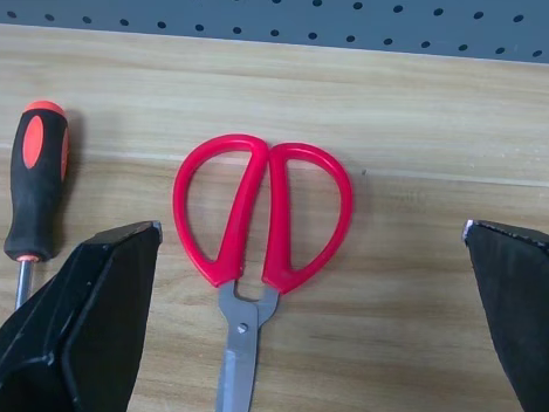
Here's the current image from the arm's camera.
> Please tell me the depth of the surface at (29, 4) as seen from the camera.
27.7 cm.
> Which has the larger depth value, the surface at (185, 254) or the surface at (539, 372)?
The surface at (185, 254).
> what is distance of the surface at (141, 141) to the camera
24.7 cm.
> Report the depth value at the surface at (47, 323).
6.5 cm.
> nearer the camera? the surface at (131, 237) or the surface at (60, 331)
The surface at (60, 331).
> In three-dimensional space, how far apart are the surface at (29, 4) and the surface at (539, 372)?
31.6 cm.
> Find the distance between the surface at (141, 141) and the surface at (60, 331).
19.5 cm.
